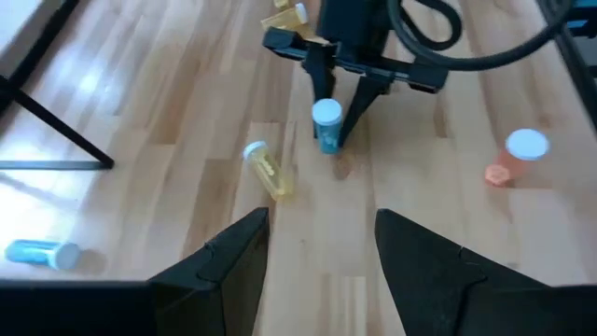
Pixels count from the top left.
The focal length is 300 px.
Q: Does a rightward nudge carry the orange-red bottle at (527, 143) toward the centre or away from the centre of the image?
A: away from the centre
Q: A hand sweeping in sideways from the right side of the frame would come level with which one first, the orange-red bottle at (527, 143) or the small blue bottle at (326, 107)?
A: the orange-red bottle
